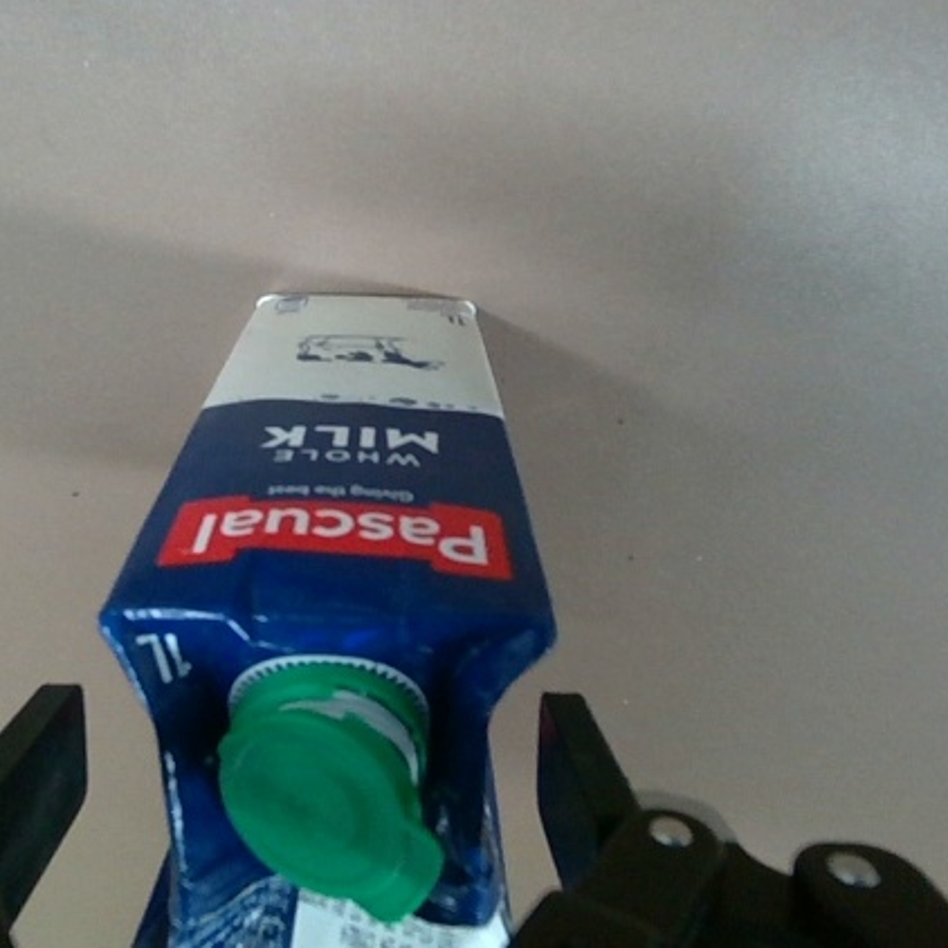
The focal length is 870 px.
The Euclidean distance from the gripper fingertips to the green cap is 6 centimeters.
